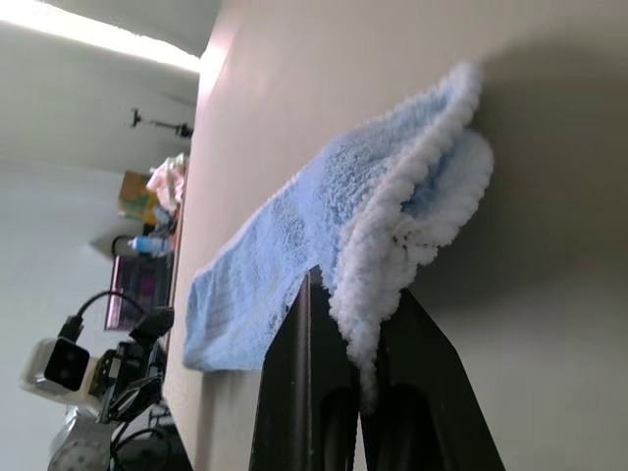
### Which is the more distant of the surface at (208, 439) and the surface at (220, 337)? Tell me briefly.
The surface at (208, 439) sits farther back.

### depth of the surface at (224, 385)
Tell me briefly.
I'd estimate 14.8 in.

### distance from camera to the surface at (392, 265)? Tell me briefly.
The depth is 2.8 in.

